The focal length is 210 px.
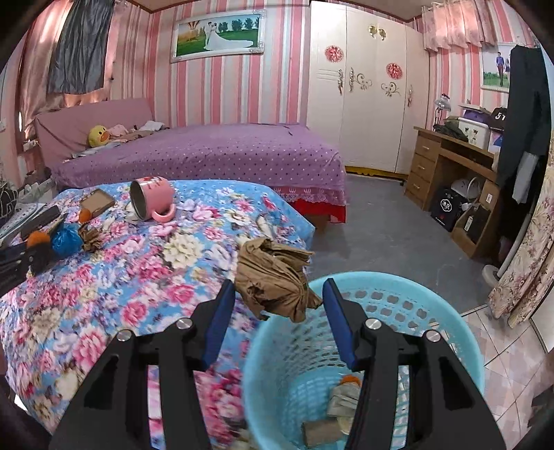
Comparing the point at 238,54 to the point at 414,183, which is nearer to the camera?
the point at 414,183

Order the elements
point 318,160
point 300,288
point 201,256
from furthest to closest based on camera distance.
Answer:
point 318,160 > point 201,256 > point 300,288

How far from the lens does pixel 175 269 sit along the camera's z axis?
0.238 m

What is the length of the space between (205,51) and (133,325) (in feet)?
10.513

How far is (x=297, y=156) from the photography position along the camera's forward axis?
953 mm

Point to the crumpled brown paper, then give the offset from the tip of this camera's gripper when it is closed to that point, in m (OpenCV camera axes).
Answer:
(274,279), offset (-0.003, -0.010, -0.020)

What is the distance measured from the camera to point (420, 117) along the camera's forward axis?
6.408ft

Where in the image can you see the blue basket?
(450, 332)

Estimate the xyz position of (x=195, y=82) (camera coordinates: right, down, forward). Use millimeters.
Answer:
(-1120, -1978, 2275)

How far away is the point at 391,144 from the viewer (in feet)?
7.104

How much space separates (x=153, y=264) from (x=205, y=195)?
196mm

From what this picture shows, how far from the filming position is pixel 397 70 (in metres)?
1.688

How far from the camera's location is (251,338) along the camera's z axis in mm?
176

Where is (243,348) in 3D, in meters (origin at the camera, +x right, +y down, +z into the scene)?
(-0.030, 0.106, 0.164)

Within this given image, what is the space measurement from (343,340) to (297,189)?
3.189 ft

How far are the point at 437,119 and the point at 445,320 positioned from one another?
8.107ft

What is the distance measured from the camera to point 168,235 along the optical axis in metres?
0.290

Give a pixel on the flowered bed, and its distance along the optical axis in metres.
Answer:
[104, 277], 0.210 metres

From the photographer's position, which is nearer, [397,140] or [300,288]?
[300,288]

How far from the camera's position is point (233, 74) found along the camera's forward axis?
2254 mm
